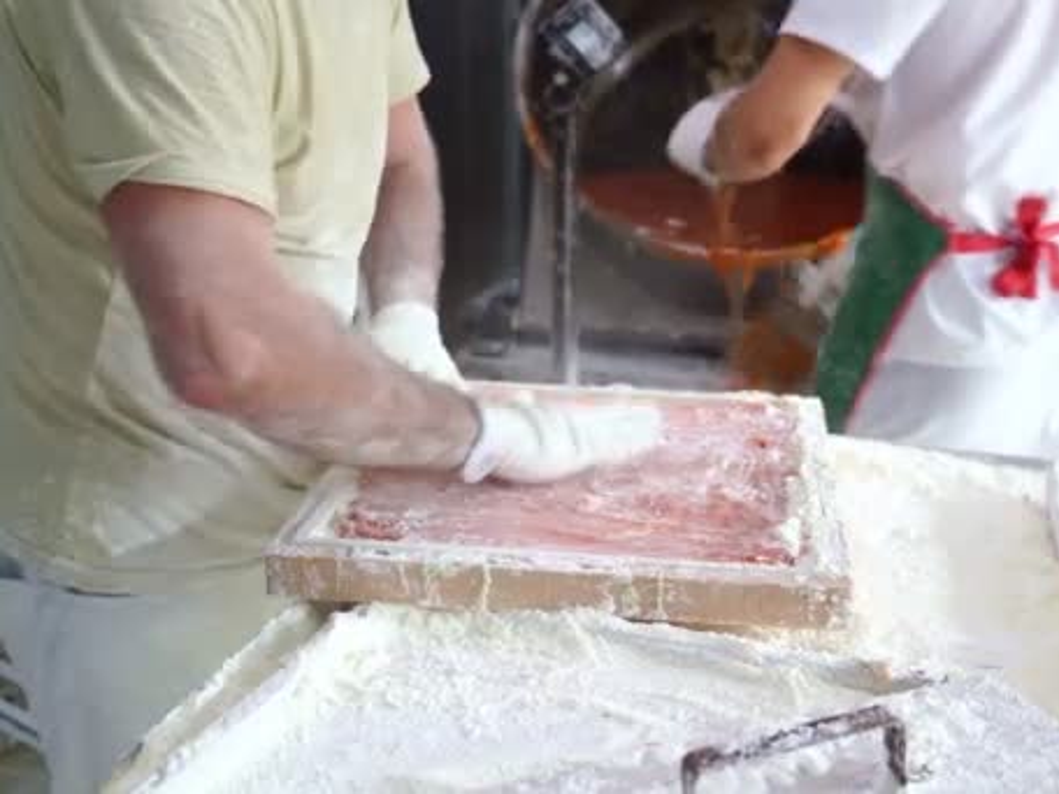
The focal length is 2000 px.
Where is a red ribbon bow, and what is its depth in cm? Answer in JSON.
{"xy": [1032, 254], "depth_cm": 271.2}
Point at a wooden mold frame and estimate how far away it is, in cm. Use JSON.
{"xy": [581, 574], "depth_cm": 187.3}
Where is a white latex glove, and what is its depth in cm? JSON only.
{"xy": [556, 439], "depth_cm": 206.3}
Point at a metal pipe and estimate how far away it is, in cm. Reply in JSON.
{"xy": [565, 254], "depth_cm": 358.1}
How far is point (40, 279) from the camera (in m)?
2.048
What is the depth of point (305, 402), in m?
1.918
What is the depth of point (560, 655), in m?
1.835
